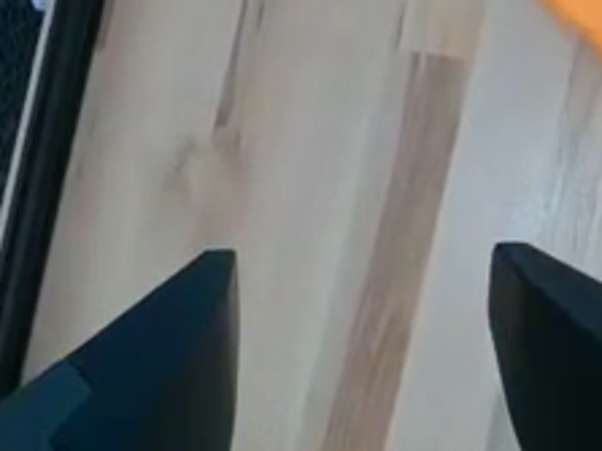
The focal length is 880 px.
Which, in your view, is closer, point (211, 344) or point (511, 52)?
point (211, 344)

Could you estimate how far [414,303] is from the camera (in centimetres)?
40.7

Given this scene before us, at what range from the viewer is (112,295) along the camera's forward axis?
49.0cm

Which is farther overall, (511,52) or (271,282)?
(271,282)

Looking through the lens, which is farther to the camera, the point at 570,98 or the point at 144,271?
the point at 144,271

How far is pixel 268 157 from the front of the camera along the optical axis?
1.458 ft

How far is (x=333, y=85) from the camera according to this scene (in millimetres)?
428

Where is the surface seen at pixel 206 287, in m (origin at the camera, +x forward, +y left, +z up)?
(0.094, 0.010, -0.006)

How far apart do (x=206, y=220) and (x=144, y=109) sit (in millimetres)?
76

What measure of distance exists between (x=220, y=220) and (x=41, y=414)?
393 millimetres

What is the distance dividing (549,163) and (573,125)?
0.75 inches

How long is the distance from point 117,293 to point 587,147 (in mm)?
262

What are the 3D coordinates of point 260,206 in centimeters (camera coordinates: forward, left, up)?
(44.6, 2.1, 1.0)

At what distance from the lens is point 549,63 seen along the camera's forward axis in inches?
14.92

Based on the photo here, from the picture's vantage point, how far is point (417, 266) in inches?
16.00

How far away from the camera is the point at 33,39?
0.883m

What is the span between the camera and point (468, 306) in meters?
0.395

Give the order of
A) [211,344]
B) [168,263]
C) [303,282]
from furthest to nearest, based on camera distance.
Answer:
[168,263] > [303,282] > [211,344]

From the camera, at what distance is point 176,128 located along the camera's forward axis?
473 mm

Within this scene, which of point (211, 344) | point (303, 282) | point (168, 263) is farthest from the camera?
point (168, 263)

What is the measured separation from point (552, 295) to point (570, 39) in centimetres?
31.1

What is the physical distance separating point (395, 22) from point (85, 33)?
19.1 cm

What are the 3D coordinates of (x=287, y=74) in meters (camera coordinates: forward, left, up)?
(0.440, 0.007, 0.077)
